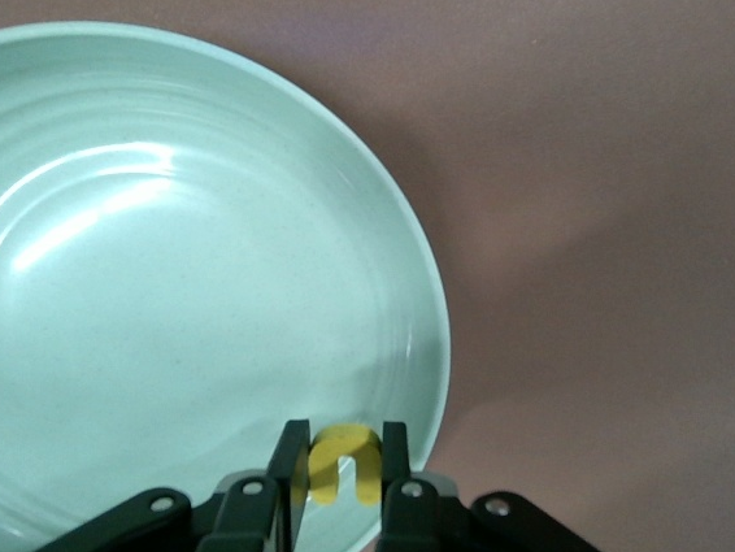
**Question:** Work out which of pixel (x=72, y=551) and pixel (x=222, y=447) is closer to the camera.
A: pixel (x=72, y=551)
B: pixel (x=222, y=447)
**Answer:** A

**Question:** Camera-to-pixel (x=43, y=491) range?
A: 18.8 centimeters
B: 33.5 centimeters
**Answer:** A

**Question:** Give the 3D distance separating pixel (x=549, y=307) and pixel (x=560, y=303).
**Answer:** 0.4 centimeters.

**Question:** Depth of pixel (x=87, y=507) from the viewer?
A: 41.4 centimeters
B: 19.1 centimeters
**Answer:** B

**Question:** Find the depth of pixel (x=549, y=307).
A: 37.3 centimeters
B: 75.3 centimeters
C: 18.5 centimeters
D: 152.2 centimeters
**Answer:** C

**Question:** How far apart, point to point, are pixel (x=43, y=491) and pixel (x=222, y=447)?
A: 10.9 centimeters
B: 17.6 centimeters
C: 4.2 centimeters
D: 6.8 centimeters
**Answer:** D

